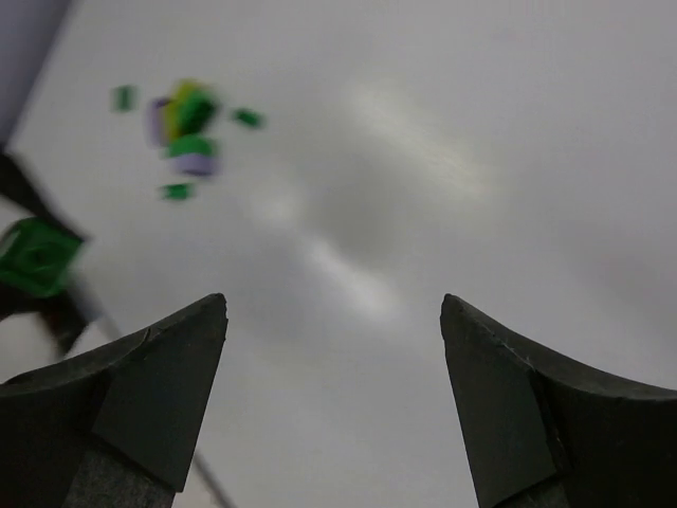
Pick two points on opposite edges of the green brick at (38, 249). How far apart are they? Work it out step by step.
True size ≈ 3.9 cm
Edge pixels: (22, 289), (48, 225)
Apparent size = sqrt((48 - 22)^2 + (289 - 225)^2) = 69 px
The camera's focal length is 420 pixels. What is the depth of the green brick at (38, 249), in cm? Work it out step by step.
Depth = focal length * true size / apparent size = 420 * 3.9 / 69 = 23.7 cm
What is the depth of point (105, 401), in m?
0.076
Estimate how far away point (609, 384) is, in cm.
7.0
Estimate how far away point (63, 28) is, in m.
0.628
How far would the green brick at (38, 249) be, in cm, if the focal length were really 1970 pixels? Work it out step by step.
Depth = focal length * true size / apparent size = 1970 * 3.9 / 69 = 111.3 cm
